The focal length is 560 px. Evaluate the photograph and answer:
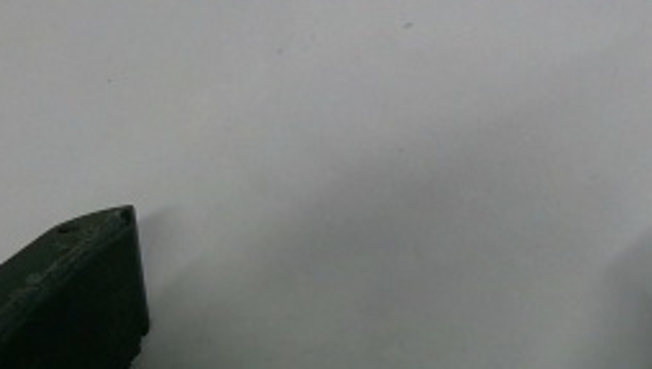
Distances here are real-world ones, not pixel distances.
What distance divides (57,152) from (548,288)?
10.1 centimetres

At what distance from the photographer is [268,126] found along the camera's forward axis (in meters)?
0.12

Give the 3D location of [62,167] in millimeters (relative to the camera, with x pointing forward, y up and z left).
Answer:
(117, 3, 53)

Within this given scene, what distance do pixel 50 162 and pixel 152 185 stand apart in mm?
23

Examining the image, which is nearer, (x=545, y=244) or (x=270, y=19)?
(x=545, y=244)

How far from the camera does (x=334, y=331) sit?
3.87 inches

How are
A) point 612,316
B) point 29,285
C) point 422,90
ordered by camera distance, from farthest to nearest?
point 422,90
point 612,316
point 29,285

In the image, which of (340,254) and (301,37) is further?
(301,37)

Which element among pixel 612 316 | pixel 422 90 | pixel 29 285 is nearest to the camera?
pixel 29 285

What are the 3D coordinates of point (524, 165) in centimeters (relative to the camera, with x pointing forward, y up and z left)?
(11.0, 0.4, -4.0)

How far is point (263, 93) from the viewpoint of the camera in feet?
0.40

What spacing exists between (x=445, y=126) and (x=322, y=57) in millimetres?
32

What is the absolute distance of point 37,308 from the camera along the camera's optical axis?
0.06 metres

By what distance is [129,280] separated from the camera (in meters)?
0.09

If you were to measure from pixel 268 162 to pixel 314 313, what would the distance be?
0.107 feet

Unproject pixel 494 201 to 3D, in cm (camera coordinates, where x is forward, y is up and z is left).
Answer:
(10.7, -0.3, -3.3)

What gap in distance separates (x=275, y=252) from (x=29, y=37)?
0.264ft

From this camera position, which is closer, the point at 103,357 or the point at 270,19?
the point at 103,357

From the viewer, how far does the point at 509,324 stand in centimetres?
9.6

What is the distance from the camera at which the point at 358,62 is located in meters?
0.12

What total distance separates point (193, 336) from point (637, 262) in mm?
82

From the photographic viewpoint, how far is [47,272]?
6.9cm

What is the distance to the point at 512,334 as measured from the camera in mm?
95
